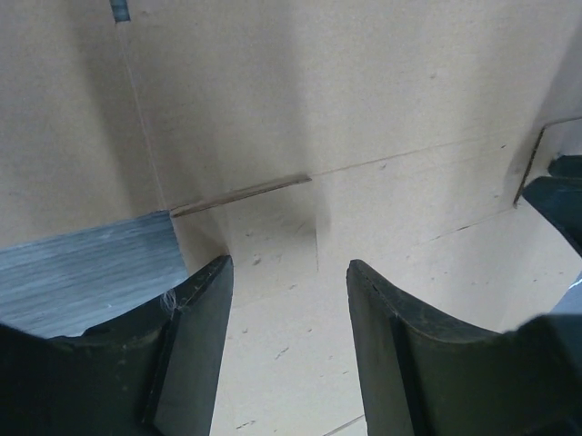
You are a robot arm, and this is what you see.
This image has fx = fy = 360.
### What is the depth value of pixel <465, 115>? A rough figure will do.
Estimated at 6 inches.

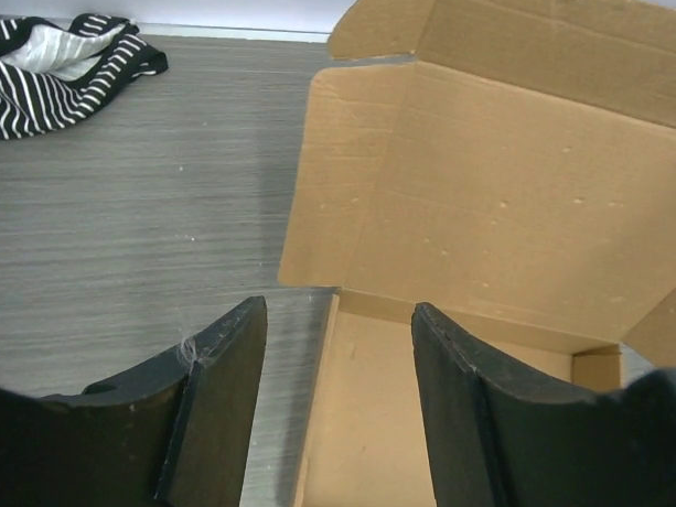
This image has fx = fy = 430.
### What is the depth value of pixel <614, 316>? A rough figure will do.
Estimated at 14 inches.

